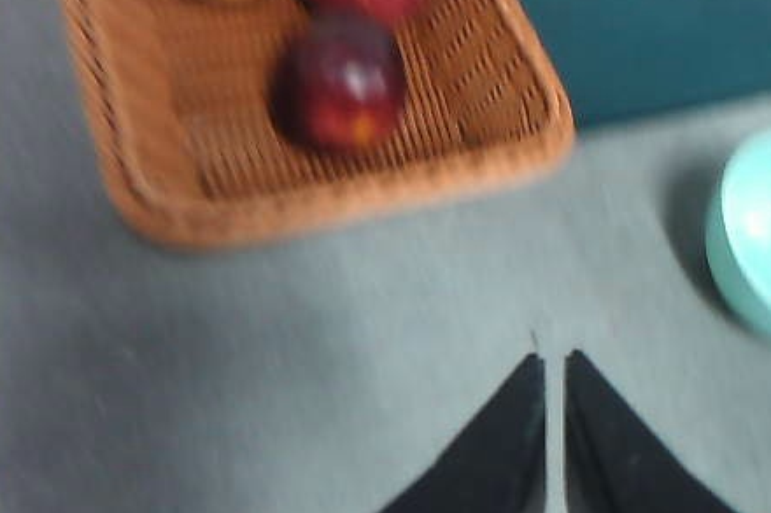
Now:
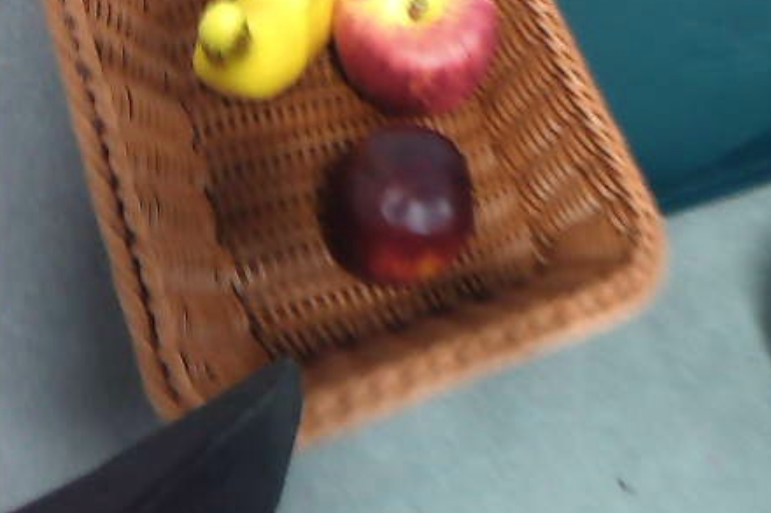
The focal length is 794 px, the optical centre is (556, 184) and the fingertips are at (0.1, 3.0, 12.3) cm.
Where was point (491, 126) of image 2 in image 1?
[426, 40]
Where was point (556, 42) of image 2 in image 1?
out of view
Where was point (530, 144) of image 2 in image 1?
[459, 48]
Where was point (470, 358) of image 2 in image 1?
[394, 188]
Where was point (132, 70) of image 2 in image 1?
out of view
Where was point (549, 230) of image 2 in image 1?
[472, 114]
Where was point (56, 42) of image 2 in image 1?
out of view
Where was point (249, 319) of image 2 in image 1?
[198, 172]
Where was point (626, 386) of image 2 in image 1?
[541, 260]
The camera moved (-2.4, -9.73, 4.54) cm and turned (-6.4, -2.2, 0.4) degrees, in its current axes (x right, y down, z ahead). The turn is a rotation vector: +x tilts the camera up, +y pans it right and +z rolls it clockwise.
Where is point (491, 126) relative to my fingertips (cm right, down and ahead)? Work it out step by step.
Match in image 1: (426, 40)
Lens distortion: small
With the camera's turn undone = (426, 40) rotated by (6.4, 2.2, -0.4) degrees = (453, -52)
Disparity in y = -52 − 126 = -178 px
Pixels from centre = -52 − 184 = -236 px
Depth = (focal length × move down − pixels from centre × move ahead) / disparity = (794 × (-9.73) − (-236) × 4.54) / (-178) = (-7725.62 − (-1071.44)) / (-178) = -6654.18 / (-178) = 37.4 cm
Right of the camera = (x − centre x) × depth / focal length = (491 − 556) × 37.4 / 794 = -3.1 cm
Down from the camera = (y − centre y) × depth / focal length = (126 − 184) × 37.4 / 794 = -2.7 cm
Offset = (right, down, depth) − fingertips = (-3.1, -2.7, 37.4) − (0.1, 3.0, 12.3) = (-3.2, -5.7, 25.1) cm
Would closing now pinch that exact spot? no
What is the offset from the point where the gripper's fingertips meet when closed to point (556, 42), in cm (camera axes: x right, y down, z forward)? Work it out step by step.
Match in image 1: out of view, so can't triangulate
Depth by eye ≈ 35.2 cm
Right of the camera = (x − centre x) × depth / focal length = (556 − 556) × 35.2 / 794 = 0.0 cm
Down from the camera = (y − centre y) × depth / focal length = (42 − 184) × 35.2 / 794 = -6.3 cm
Offset = (right, down, depth) − fingertips = (0.0, -6.3, 35.2) − (0.1, 3.0, 12.3) = (-0.1, -9.3, 22.9) cm
Would closing now pinch that exact spot? no
